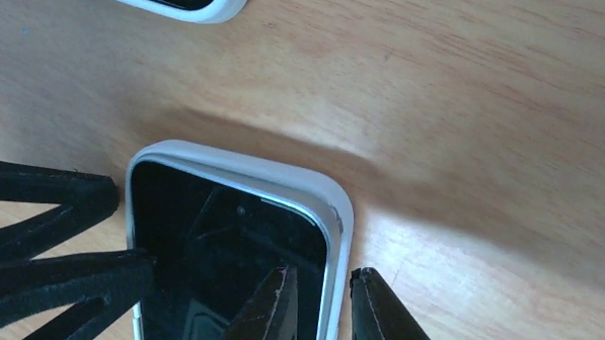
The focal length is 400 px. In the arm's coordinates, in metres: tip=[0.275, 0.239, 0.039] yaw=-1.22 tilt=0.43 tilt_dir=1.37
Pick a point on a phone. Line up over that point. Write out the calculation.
Phone: at (221, 216)
Spot straight below the gripper: (343, 260)
Error right in the image ~ -0.036 m
Error up in the image ~ 0.008 m
Image right, in the arm's axes = (cos(yaw), sin(yaw)) = (cos(-1.22), sin(-1.22)) = (0.344, -0.939)
Image up, in the arm's axes = (-sin(yaw), cos(yaw)) = (0.939, 0.344)
Move = error right * image right + error up * image up = -0.036 * (0.344, -0.939) + 0.008 * (0.939, 0.344) = (-0.005, 0.037) m
Target = tip + move = (0.275, 0.239) + (-0.005, 0.037) = (0.270, 0.276) m
Length of the move = sqrt((-0.005)**2 + 0.037**2) = 0.037 m
Lined up to begin with (within 0.02 m)? 0.037 >= 0.02, so no
